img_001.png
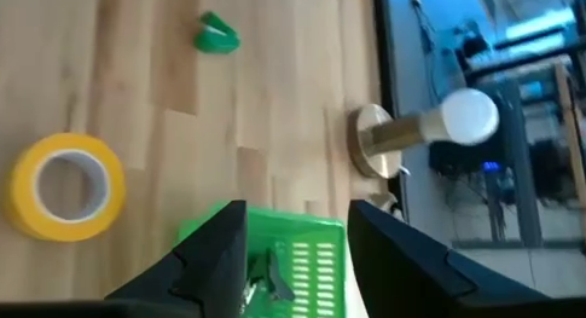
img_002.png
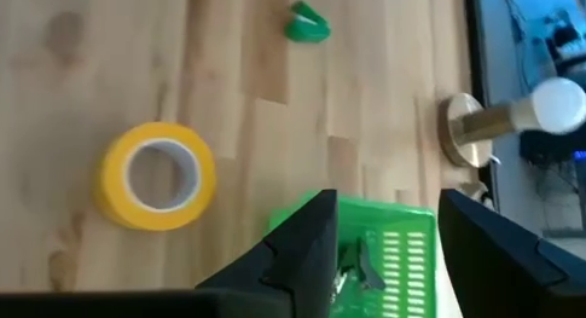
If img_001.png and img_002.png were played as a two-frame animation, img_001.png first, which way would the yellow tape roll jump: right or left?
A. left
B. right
B
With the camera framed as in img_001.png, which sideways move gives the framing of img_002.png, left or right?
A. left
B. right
A
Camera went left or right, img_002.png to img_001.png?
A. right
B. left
A
